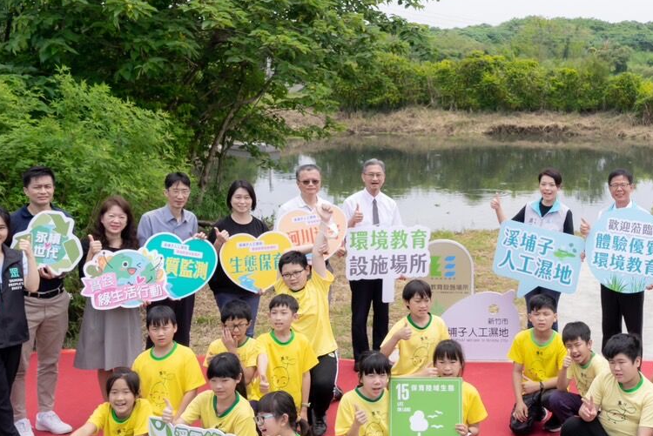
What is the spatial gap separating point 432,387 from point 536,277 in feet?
5.74

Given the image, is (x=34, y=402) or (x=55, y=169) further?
(x=55, y=169)

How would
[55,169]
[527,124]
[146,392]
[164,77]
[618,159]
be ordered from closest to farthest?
[146,392], [55,169], [164,77], [618,159], [527,124]

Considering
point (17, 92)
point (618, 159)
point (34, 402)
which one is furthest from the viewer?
point (618, 159)

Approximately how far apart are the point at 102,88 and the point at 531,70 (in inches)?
1338

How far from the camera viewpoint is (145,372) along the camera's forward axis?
450 cm

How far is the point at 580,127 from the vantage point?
1499 inches

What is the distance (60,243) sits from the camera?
16.4 ft

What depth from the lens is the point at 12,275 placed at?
4710 millimetres

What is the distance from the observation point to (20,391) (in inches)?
200

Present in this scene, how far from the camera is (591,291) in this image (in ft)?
26.8

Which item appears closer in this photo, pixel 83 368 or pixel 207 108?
pixel 83 368

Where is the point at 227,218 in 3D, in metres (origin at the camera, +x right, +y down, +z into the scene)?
(-0.63, 0.00, 5.62)

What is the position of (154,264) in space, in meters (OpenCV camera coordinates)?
(-0.98, 0.26, 5.10)

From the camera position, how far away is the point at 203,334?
23.6 feet

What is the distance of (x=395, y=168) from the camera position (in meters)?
26.4

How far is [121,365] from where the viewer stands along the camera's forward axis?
5.07 meters

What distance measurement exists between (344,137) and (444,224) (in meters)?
22.4

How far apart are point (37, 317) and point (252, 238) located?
1272 millimetres

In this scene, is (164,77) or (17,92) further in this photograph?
(164,77)

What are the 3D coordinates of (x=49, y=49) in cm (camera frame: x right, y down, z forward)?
(-279, -174, 890)

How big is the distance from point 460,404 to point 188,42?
6.41 m

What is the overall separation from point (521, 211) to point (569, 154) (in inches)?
1060
